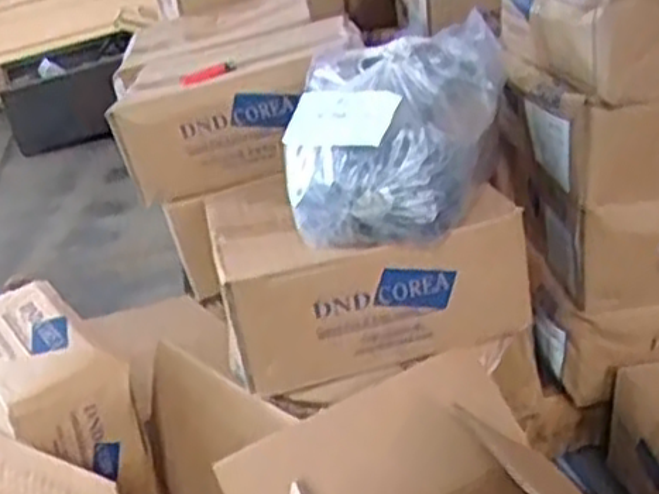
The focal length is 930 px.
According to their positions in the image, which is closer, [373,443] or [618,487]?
[373,443]

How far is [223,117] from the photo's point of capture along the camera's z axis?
1224 mm

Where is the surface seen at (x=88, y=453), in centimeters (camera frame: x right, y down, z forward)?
(-27.2, 23.3, 104.7)

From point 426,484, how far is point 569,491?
153mm

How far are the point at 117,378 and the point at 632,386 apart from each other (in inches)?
23.28

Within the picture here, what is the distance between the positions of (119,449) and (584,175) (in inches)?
24.85

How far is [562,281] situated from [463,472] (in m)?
0.291

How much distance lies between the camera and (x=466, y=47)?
1.077m

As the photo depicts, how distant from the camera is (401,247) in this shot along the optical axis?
0.950 meters

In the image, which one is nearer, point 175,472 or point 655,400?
point 655,400

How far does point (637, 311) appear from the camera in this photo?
103.5 cm

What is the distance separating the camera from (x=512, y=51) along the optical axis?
1.223 meters

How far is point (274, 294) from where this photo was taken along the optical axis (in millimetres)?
953

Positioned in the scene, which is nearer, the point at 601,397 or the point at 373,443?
the point at 373,443

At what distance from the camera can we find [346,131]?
0.959 meters

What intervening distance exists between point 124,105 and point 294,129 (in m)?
0.339

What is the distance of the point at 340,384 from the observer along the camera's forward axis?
1.011m

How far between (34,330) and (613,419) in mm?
715

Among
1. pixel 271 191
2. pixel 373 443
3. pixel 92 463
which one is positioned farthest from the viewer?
pixel 271 191

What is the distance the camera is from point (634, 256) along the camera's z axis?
1015mm

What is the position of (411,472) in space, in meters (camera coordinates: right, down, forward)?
(0.085, 0.234, 0.957)

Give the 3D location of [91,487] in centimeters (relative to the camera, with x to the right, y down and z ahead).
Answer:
(-24.0, 24.3, 93.6)

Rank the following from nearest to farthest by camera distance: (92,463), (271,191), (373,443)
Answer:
(373,443) < (92,463) < (271,191)
